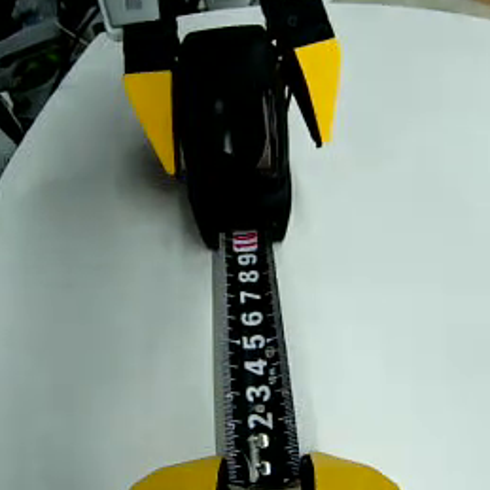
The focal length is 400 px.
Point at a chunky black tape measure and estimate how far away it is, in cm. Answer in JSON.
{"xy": [258, 445], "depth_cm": 12.0}
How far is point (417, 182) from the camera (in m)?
0.214
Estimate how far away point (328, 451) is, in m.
0.130
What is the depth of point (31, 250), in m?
0.195
